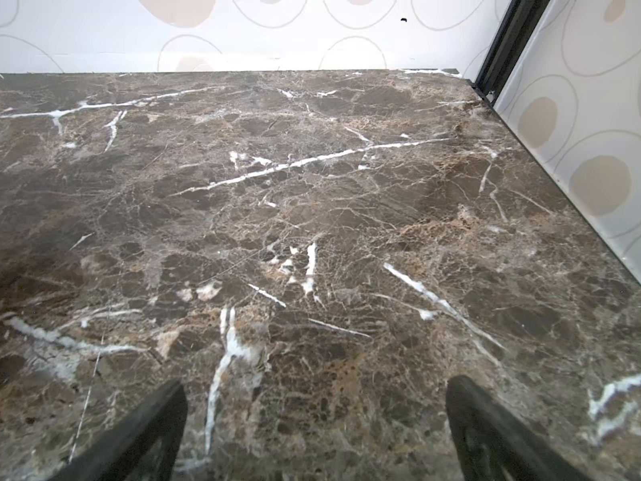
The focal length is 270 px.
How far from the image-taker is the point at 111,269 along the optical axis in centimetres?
18.7

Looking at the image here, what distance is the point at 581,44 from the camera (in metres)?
0.29

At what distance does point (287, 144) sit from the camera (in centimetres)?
27.4

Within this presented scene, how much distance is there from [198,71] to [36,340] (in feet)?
1.09

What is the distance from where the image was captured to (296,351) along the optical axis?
160mm

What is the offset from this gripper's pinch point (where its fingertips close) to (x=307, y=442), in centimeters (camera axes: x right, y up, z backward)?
(-0.4, -4.5, -4.1)

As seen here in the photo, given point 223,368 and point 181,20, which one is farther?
point 181,20

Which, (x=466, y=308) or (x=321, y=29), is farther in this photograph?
(x=321, y=29)

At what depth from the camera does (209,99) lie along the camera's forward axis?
1.047ft

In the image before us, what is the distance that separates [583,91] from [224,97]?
0.40 metres

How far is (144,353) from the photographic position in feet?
0.51

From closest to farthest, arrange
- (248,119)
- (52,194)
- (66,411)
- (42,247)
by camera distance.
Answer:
(66,411), (42,247), (52,194), (248,119)

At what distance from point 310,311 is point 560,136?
356mm

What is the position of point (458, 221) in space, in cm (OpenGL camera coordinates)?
(11.4, 1.5, -22.3)

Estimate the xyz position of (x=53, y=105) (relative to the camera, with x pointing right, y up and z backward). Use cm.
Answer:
(-30.3, 14.3, -30.1)

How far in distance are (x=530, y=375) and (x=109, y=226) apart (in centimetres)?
30.2

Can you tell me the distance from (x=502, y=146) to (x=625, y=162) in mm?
104

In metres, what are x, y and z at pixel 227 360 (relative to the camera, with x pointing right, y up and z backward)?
(-0.054, -0.065, -0.156)

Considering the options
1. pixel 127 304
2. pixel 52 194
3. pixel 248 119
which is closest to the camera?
pixel 127 304

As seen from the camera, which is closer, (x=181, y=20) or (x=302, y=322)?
(x=302, y=322)

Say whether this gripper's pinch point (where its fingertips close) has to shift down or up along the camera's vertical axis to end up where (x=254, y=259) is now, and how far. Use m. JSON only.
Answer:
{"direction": "up", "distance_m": 0.037}

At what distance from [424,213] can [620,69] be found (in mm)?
240

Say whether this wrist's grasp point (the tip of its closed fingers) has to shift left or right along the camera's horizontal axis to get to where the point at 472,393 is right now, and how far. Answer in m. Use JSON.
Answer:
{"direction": "right", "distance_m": 0.048}

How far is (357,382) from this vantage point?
152 millimetres

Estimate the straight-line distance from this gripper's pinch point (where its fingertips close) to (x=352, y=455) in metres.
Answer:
0.07

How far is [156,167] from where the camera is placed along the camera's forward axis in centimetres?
24.9

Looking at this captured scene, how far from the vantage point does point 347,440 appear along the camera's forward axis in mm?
137
